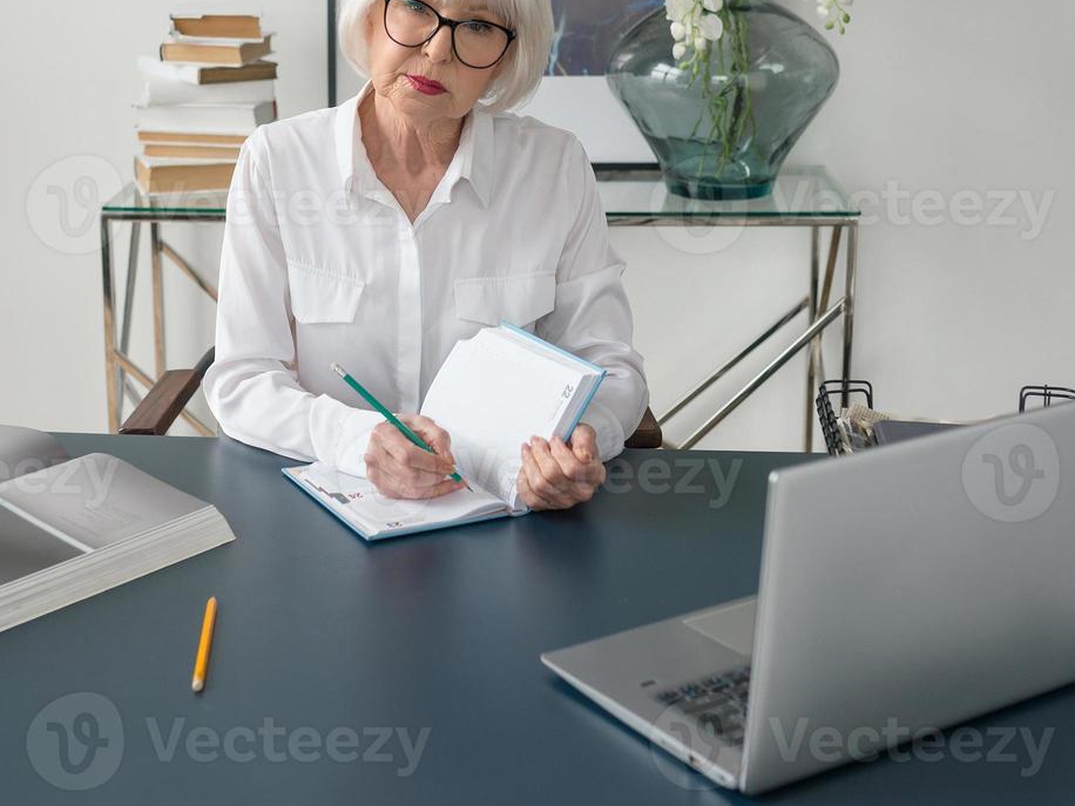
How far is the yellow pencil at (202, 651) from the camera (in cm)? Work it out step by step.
Opposite edges: (212, 597), (196, 693)
Physical span across the line of sight ≈ 7.9 cm
Apparent span = √((212 − 196)² + (693 − 597)²) = 97 px
Focal length ≈ 1460 px
Depth = focal length × physical span / apparent span = 1460 × 7.9 / 97 = 118.9 cm
